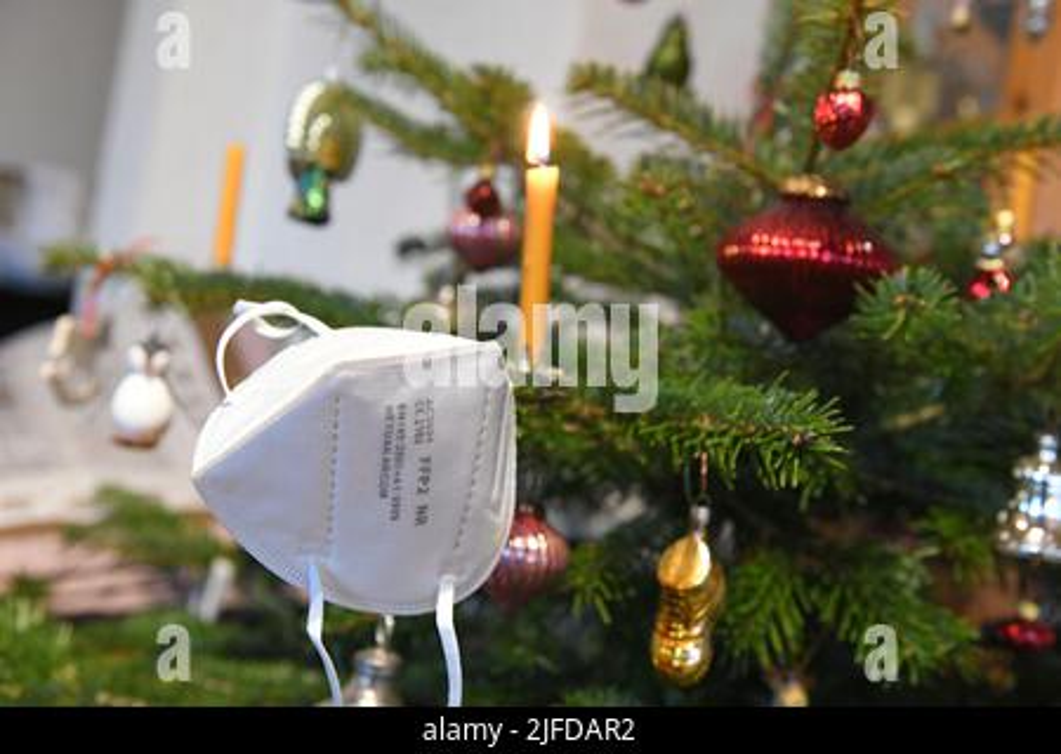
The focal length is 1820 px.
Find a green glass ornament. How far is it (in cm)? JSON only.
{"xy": [321, 147], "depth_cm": 95.1}
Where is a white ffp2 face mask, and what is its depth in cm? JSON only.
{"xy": [366, 467], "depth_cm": 65.7}
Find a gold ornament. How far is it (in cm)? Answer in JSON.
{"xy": [687, 606], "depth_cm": 75.0}
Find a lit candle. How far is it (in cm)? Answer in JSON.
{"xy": [538, 232], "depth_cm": 75.9}
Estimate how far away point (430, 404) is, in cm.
65.9
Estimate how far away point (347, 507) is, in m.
0.663
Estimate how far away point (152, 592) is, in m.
1.273
